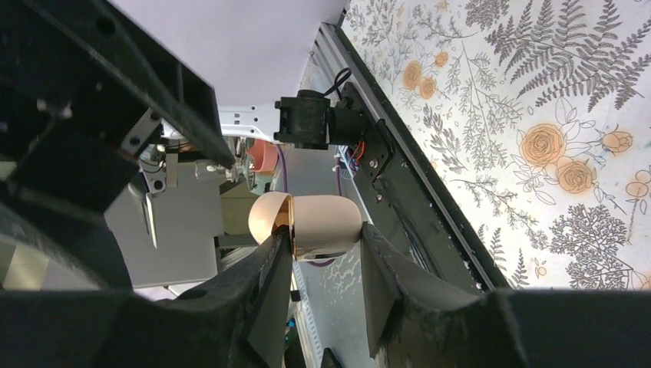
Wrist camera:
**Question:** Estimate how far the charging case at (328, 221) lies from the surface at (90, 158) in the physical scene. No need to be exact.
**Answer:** Estimated: 6 inches.

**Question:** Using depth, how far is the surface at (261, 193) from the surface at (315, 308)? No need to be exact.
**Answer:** It's about 19 inches.

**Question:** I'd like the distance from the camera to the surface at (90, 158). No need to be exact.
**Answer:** It's about 7 inches away.

